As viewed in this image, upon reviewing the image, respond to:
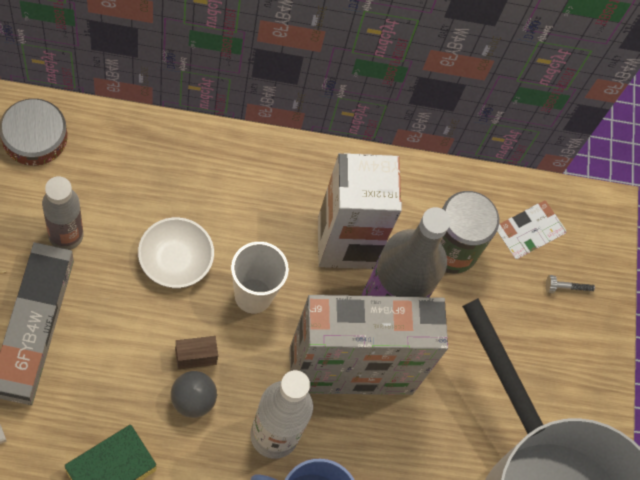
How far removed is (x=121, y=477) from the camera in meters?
1.412

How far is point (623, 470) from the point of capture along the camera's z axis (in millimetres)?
1481

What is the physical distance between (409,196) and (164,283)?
35.5cm

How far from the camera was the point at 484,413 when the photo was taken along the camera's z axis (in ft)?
5.032

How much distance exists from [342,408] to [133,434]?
0.262 metres

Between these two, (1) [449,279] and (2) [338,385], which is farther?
(1) [449,279]

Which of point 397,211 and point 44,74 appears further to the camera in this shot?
point 44,74

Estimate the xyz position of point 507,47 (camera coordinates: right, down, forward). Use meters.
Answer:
(0.277, -0.284, 1.788)

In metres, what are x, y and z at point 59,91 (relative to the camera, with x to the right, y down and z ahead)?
(-0.350, -0.199, 1.627)

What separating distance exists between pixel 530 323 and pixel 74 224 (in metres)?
0.600

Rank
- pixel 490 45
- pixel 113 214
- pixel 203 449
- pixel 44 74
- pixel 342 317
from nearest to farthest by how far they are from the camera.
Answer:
pixel 342 317 → pixel 203 449 → pixel 113 214 → pixel 490 45 → pixel 44 74

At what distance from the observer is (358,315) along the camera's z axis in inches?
53.09

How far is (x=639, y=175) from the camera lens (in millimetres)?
2653

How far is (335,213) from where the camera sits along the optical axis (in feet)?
4.711

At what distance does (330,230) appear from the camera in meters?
1.474

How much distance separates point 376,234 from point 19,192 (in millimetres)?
468

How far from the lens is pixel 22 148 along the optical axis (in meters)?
1.550
